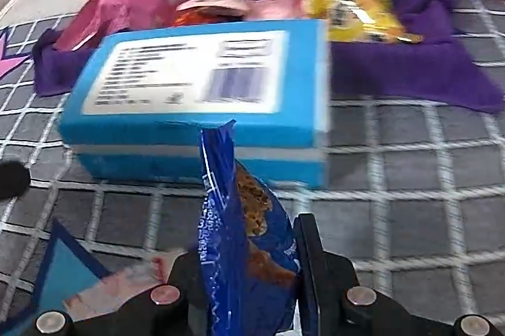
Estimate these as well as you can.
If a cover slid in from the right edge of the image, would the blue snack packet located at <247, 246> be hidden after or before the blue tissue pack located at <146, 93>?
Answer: before
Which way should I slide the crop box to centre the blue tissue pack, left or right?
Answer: left
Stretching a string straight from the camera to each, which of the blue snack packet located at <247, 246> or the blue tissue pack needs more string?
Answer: the blue tissue pack
